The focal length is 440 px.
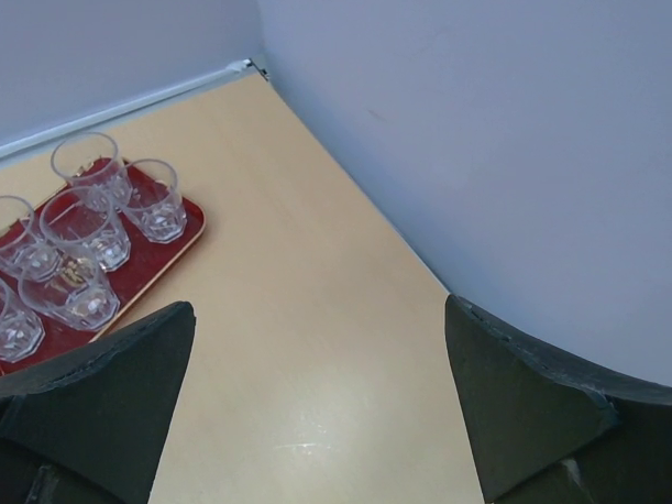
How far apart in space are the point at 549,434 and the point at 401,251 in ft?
1.290

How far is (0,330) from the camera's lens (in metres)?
0.393

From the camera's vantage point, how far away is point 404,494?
34.9 cm

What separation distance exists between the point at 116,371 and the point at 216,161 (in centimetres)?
46.0

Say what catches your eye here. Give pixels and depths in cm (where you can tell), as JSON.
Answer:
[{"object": "glasses", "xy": [85, 229]}, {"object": "tray", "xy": [191, 214], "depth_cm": 47.4}]

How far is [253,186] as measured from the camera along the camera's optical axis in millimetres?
506

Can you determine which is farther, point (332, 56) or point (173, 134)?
point (173, 134)

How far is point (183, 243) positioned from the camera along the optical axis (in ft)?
1.506

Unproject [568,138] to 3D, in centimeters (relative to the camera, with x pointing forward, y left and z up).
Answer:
(29.9, -16.0, 7.9)

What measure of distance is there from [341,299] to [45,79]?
0.432m

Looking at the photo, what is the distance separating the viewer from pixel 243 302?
16.94 inches

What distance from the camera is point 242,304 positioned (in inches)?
16.88

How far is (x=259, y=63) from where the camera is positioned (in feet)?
2.110

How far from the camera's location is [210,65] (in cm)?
61.9

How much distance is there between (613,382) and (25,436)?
99 mm

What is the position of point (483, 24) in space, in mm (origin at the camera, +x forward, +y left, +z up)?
(310, -105, 162)

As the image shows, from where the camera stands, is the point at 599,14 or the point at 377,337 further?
the point at 377,337

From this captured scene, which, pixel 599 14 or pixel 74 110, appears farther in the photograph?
pixel 74 110
